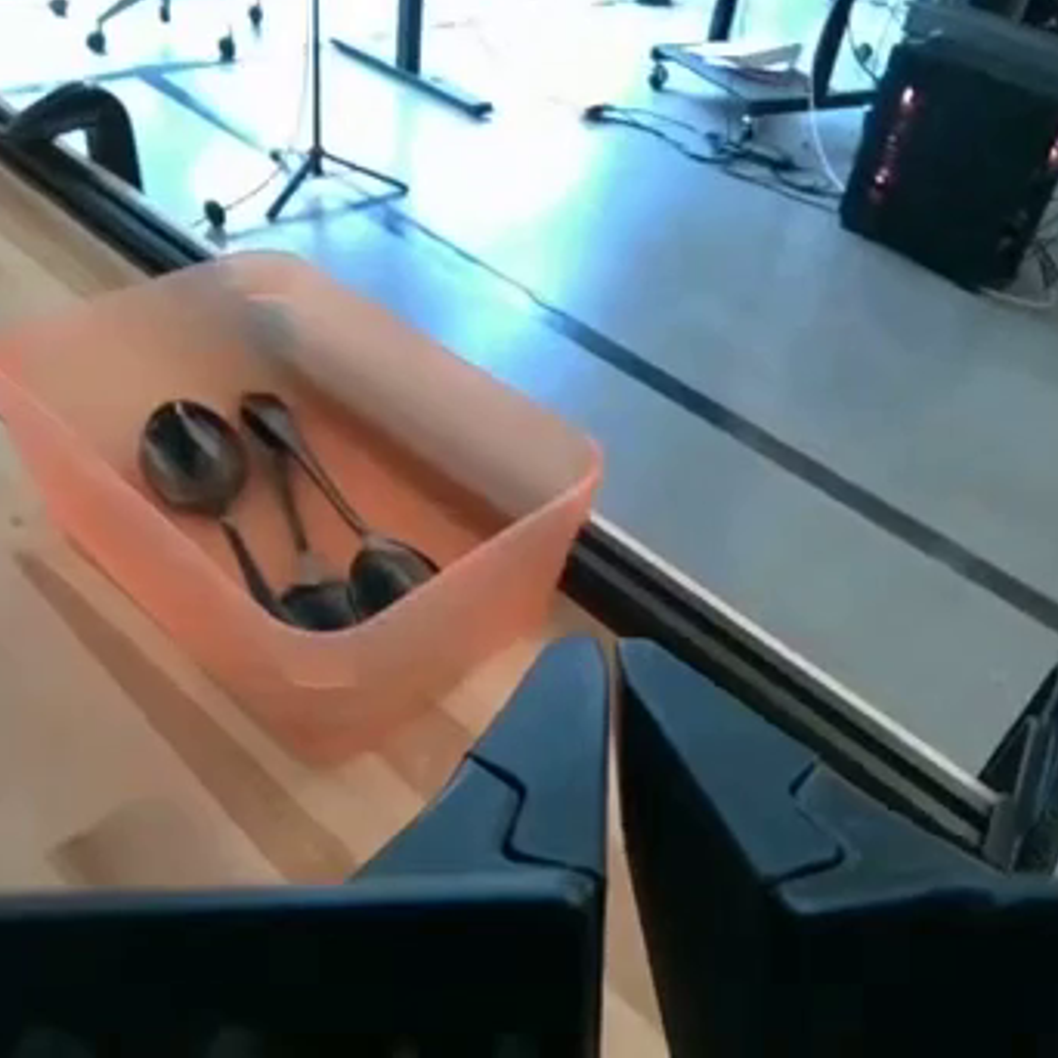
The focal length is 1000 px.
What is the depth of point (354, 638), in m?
0.262
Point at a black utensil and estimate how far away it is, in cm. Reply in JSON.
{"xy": [190, 443], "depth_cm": 38.2}
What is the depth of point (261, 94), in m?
3.053
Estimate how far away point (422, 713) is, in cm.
32.3
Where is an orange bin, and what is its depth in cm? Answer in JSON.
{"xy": [465, 471], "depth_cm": 38.2}
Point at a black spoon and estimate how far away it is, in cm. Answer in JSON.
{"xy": [388, 567], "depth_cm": 34.6}
